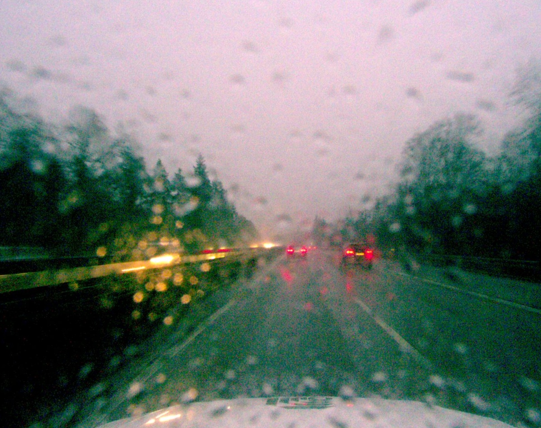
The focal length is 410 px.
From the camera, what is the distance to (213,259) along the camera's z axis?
65.2 ft

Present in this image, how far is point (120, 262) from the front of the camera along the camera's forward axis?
30.4 ft

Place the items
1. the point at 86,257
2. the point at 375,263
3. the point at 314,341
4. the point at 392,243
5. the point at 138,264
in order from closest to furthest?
the point at 314,341 < the point at 86,257 < the point at 138,264 < the point at 375,263 < the point at 392,243

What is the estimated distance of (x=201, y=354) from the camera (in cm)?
542

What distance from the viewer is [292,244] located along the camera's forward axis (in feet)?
120

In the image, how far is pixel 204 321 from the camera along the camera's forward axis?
8.51m

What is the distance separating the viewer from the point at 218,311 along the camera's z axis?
31.3 feet

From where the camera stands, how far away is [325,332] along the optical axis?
6737 millimetres

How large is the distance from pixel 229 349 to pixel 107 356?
1683 mm

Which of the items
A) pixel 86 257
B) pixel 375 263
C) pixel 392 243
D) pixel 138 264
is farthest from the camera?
pixel 392 243

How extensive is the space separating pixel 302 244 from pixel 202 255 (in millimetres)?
19972

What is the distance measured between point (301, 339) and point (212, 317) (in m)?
2.82

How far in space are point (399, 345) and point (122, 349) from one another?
4227 mm

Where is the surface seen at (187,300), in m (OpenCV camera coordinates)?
(-2.24, 2.30, 11.00)

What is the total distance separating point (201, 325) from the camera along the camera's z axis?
7.77m

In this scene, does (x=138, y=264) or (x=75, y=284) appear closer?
(x=75, y=284)

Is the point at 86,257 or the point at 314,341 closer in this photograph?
the point at 314,341

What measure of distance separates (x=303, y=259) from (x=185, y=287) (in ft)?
83.9

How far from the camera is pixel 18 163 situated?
45.8 meters

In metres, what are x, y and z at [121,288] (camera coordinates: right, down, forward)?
(-3.12, 1.54, 8.68)

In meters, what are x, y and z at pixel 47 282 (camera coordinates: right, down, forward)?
(-3.63, 1.12, 6.81)

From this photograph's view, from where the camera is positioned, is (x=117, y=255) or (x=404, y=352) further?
(x=117, y=255)

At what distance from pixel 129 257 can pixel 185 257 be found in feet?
17.4
